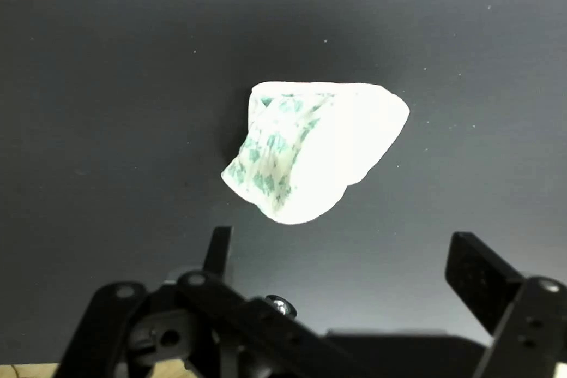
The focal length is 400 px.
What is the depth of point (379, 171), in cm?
45.0
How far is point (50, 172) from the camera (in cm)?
44.6
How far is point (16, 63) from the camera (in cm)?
37.6
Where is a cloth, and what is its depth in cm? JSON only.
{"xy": [324, 126], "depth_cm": 32.1}
